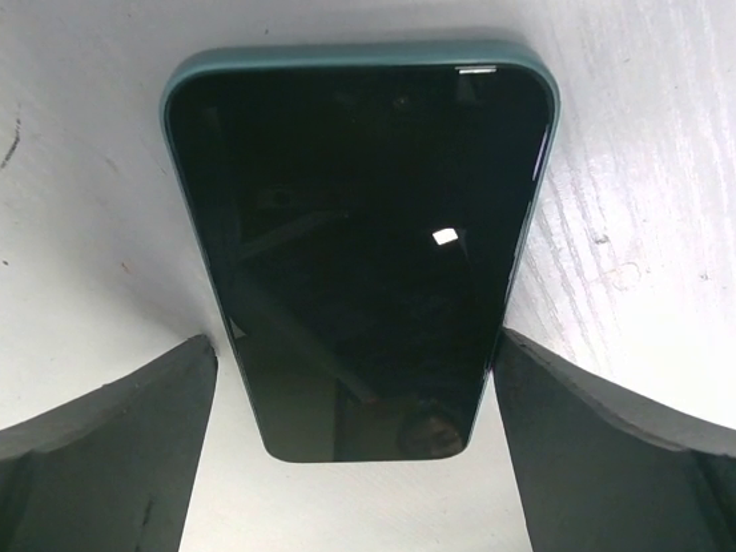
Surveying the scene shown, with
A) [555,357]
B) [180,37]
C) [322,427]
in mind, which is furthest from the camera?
[322,427]

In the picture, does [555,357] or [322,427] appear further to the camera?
[322,427]

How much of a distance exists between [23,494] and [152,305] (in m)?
0.077

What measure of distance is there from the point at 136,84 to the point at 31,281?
0.065 metres

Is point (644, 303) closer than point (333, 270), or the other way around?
point (333, 270)

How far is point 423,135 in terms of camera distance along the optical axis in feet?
0.313

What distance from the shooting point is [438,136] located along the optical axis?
96 mm

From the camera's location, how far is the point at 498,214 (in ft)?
0.357

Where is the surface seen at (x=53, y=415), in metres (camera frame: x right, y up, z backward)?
(-0.054, -0.024, -0.087)

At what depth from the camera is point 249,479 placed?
0.210m

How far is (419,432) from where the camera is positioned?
0.170m

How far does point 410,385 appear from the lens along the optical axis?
0.150 m

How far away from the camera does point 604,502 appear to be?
8.2cm

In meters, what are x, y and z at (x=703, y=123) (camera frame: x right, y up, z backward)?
(0.068, 0.031, -0.106)

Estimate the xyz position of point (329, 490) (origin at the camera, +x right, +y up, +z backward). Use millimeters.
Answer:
(-16, -91, -219)

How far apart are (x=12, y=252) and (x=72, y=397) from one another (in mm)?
63

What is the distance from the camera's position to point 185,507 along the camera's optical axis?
120 mm

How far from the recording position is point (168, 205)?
0.115 metres

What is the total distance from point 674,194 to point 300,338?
3.73 inches

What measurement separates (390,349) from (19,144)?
0.315 feet

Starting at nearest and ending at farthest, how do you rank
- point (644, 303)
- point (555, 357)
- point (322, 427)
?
point (555, 357)
point (644, 303)
point (322, 427)

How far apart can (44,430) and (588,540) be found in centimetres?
9.1

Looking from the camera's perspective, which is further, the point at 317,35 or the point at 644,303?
the point at 644,303
